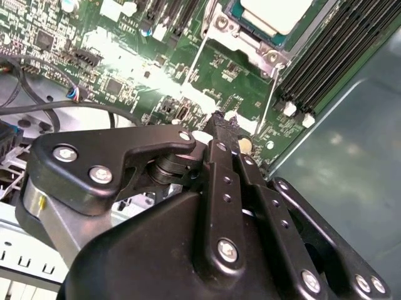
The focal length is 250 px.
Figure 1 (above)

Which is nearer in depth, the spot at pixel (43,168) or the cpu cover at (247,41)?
The spot at pixel (43,168)

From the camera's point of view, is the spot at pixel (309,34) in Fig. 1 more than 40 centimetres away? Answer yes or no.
No

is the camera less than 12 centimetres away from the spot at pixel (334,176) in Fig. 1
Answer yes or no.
No

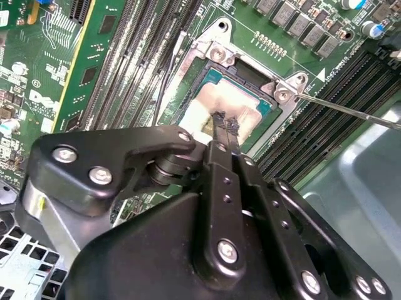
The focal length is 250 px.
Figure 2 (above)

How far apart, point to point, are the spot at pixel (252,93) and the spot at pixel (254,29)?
3.6 centimetres

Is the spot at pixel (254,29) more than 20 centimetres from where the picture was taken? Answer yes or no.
No

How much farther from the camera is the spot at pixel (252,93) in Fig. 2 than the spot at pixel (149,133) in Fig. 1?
4.8 centimetres

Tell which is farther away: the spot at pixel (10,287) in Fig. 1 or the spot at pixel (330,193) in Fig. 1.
The spot at pixel (10,287) in Fig. 1

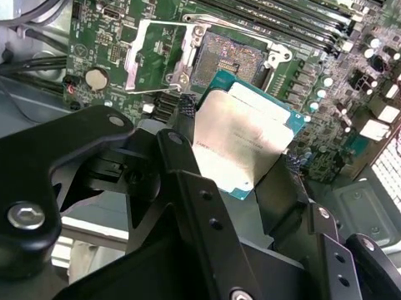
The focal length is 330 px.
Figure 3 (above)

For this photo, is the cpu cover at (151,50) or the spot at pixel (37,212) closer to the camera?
The spot at pixel (37,212)

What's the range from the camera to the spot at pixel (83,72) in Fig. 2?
12.7 centimetres

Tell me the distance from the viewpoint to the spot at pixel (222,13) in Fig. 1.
17.1 centimetres

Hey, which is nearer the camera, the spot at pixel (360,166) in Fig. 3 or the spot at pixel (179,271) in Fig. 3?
The spot at pixel (179,271) in Fig. 3

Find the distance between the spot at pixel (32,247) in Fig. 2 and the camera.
23.6 centimetres

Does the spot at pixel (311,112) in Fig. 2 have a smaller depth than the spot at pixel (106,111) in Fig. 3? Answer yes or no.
No

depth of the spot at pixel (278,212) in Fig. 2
9.0 centimetres

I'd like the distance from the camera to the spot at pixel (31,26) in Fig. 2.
13.6 centimetres

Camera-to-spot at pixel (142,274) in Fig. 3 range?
6.4 centimetres

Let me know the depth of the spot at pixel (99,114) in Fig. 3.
10.5 centimetres

